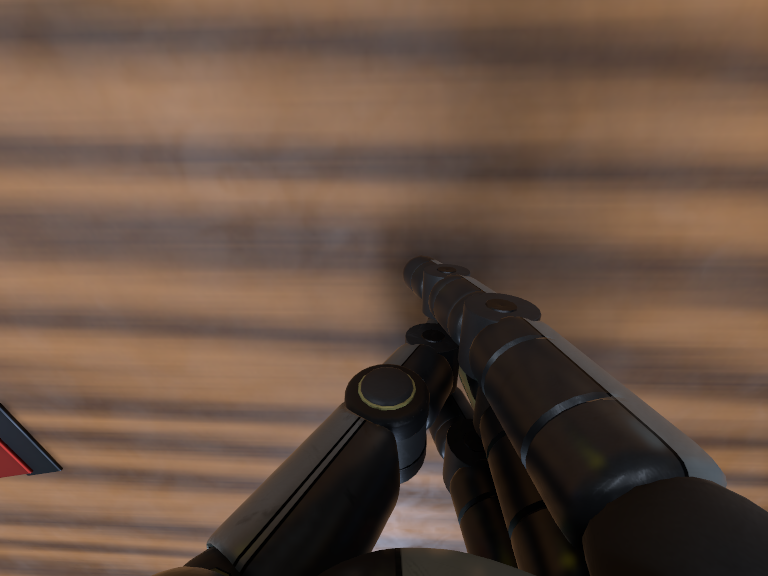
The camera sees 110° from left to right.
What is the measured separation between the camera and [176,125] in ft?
0.460

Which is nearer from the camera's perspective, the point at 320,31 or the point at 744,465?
the point at 320,31

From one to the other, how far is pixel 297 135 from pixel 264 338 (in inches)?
5.04

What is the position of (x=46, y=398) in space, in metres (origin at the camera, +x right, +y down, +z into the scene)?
(-0.264, 0.087, 0.213)

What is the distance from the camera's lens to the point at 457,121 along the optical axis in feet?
0.446

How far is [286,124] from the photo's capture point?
139 mm

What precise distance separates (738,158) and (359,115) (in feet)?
0.633

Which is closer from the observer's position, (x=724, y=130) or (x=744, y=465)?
(x=724, y=130)

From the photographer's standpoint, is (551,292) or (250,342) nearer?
(551,292)

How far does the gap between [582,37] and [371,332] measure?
18.3 centimetres

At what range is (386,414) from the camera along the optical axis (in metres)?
0.082

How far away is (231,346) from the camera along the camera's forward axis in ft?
0.623

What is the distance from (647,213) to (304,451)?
201mm

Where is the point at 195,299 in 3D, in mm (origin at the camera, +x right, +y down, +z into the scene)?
(-123, 7, 177)

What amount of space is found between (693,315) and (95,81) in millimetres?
358

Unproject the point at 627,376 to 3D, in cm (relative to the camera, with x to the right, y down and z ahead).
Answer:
(16.9, 6.2, 18.9)

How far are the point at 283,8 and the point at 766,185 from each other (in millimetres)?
256

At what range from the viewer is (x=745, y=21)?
11.9 centimetres

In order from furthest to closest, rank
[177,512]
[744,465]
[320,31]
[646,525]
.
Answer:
[177,512], [744,465], [320,31], [646,525]

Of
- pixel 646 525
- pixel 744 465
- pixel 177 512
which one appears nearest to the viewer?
pixel 646 525

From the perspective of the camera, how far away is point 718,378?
188 mm

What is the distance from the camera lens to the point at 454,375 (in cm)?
12.3

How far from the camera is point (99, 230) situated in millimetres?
162
